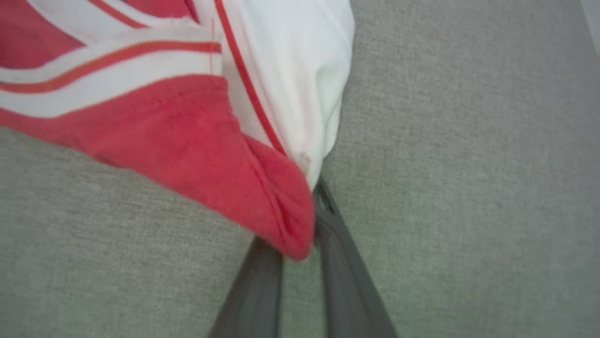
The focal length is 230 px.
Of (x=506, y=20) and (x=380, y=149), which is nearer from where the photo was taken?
(x=380, y=149)

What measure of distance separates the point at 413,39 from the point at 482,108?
54 millimetres

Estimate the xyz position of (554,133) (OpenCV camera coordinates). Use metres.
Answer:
(0.151, -0.020, 0.127)

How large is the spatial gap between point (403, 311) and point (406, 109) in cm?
9.5

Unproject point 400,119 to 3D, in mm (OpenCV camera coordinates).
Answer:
(50, -24, 113)

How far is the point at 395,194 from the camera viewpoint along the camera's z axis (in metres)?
0.11

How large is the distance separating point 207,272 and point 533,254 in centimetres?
15.9

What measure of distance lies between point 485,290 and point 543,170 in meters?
0.07

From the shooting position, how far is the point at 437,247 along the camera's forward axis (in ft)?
0.34

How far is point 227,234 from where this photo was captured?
0.09 metres

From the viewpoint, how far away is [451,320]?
102 millimetres

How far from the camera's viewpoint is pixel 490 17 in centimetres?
13.8

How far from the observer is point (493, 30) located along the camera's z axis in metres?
0.14

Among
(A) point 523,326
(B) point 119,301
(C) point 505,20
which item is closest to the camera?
(B) point 119,301

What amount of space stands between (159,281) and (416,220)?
4.44 inches

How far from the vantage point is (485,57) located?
0.13 m

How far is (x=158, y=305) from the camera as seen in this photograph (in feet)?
0.28

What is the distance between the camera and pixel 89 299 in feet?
0.28

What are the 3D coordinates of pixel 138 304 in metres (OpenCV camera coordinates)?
(-0.063, 0.053, 0.085)

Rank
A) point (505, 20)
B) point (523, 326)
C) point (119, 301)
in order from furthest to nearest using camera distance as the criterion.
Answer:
point (505, 20) > point (523, 326) > point (119, 301)

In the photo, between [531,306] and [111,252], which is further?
[531,306]

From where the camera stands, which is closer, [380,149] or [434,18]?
[380,149]
